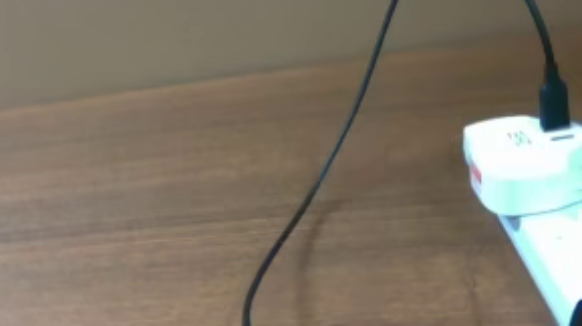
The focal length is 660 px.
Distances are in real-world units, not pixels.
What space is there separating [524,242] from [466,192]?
0.232ft

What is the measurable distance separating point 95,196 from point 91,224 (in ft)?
0.12

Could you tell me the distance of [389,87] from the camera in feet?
1.82

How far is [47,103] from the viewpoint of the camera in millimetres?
645

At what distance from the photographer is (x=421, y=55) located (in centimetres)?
59.9

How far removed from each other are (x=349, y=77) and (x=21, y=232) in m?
0.30

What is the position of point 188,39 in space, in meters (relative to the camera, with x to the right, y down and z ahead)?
(-0.099, -0.119, 0.614)

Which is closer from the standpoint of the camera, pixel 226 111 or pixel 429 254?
pixel 429 254

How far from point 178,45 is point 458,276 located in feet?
1.20

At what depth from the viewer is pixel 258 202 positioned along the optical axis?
1.464 feet

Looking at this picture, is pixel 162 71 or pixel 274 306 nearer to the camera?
pixel 274 306

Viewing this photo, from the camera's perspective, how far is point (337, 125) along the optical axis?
517mm

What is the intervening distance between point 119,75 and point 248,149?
204 mm

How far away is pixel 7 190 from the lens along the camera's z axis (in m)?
0.51

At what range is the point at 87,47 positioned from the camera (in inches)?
24.37

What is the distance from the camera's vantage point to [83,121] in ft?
1.95

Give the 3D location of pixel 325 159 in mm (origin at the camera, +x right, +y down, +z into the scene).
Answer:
(24, -3, 477)

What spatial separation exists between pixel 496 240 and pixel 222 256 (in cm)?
15.9

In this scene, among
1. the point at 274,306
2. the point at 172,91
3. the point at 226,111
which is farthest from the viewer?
the point at 172,91

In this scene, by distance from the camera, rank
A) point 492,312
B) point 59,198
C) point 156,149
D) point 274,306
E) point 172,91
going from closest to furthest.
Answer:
1. point 492,312
2. point 274,306
3. point 59,198
4. point 156,149
5. point 172,91

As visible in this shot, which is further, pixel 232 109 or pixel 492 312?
pixel 232 109

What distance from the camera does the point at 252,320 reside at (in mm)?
357

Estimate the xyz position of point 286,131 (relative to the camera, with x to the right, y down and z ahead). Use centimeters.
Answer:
(-0.4, -2.6, 52.0)
